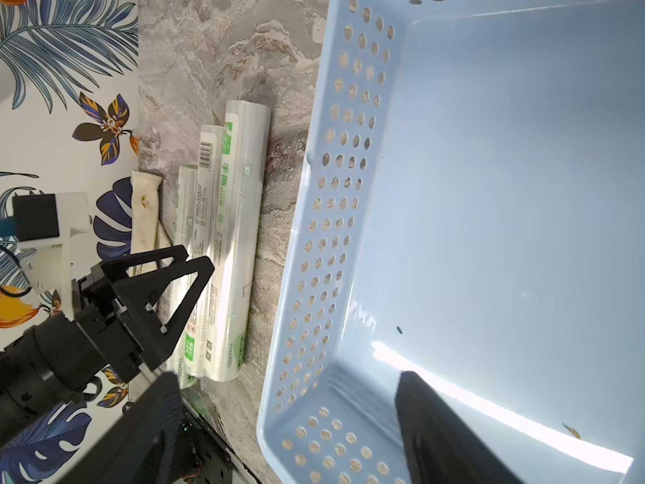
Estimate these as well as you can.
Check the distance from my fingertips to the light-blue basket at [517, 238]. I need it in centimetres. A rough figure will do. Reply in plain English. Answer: Straight-line range from the fingertips to the light-blue basket: 17 centimeters.
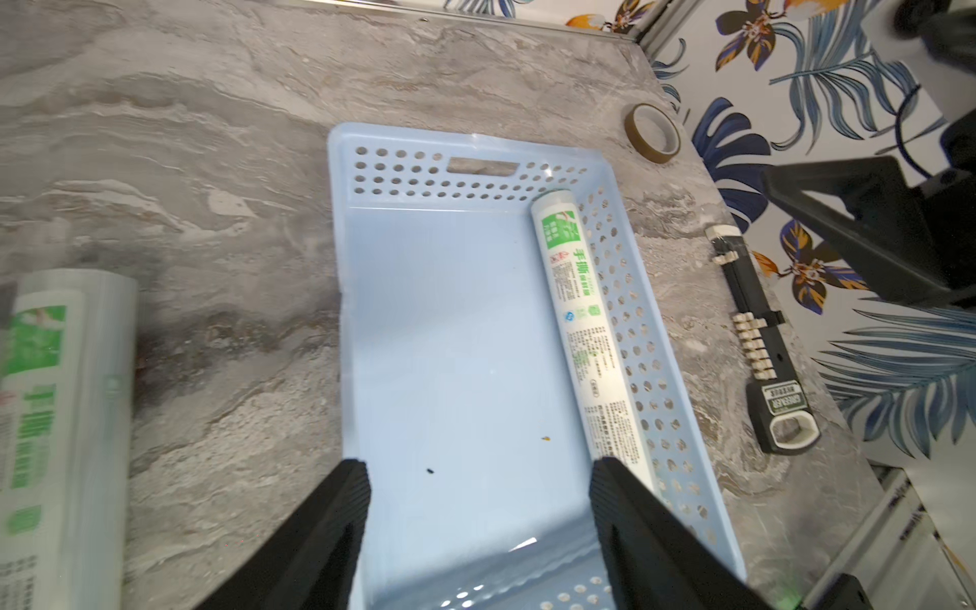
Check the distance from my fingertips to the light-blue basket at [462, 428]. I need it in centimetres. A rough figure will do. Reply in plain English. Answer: Straight-line range from the fingertips to the light-blue basket: 19 centimeters.
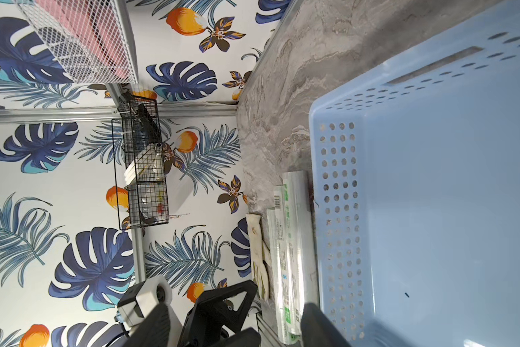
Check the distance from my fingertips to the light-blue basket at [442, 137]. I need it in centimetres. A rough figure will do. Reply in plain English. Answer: Straight-line range from the fingertips to the light-blue basket: 26 centimeters.
